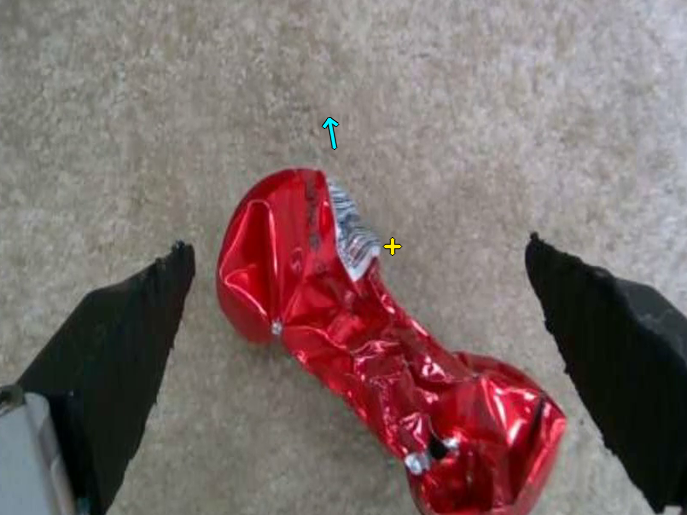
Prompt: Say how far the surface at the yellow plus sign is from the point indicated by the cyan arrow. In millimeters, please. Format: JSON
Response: {"estimate_mm": 54}

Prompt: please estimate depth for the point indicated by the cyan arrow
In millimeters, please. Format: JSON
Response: {"estimate_mm": 196}

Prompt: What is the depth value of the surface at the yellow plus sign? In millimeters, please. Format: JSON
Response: {"estimate_mm": 185}

